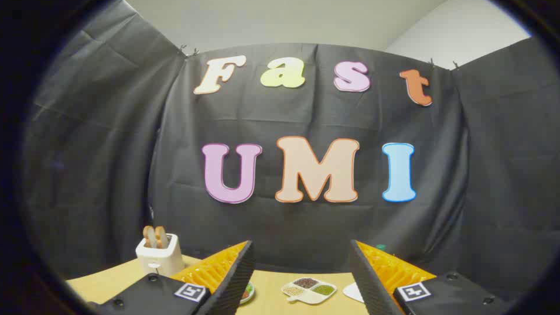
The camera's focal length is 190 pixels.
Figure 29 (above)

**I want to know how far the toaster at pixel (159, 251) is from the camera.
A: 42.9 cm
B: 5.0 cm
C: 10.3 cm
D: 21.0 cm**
A: 42.9 cm

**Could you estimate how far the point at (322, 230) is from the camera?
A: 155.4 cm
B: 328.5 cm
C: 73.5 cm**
C: 73.5 cm

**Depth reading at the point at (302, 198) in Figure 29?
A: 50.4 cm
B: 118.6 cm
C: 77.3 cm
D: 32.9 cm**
C: 77.3 cm

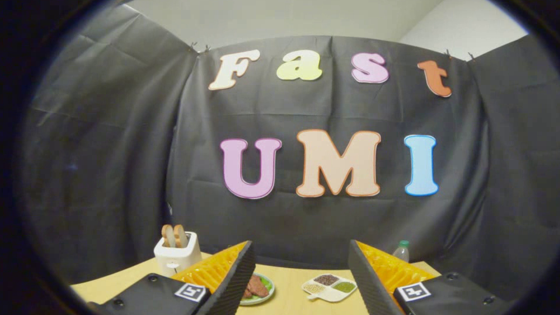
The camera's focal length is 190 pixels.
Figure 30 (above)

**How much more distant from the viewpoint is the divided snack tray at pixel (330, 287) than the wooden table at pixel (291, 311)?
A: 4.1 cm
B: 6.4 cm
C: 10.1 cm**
C: 10.1 cm

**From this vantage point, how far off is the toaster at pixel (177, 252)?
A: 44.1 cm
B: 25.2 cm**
A: 44.1 cm

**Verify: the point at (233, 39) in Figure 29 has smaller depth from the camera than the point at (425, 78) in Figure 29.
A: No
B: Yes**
A: No

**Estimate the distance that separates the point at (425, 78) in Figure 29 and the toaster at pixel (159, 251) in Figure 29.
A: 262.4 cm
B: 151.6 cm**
B: 151.6 cm

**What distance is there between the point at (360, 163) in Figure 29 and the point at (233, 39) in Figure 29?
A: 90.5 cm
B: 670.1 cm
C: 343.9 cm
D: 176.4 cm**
D: 176.4 cm

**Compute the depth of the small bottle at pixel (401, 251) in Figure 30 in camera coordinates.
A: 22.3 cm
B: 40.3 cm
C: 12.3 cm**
B: 40.3 cm

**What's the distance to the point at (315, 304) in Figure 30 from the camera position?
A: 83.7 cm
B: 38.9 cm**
B: 38.9 cm

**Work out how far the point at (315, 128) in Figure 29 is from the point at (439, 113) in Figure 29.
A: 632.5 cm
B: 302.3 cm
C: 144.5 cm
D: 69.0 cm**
D: 69.0 cm

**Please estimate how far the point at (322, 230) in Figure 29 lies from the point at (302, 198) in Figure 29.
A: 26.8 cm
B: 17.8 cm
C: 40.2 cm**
B: 17.8 cm

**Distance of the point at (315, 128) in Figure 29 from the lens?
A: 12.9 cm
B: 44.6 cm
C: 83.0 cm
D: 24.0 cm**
C: 83.0 cm

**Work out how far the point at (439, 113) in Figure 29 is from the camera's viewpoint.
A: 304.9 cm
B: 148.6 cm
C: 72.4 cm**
C: 72.4 cm

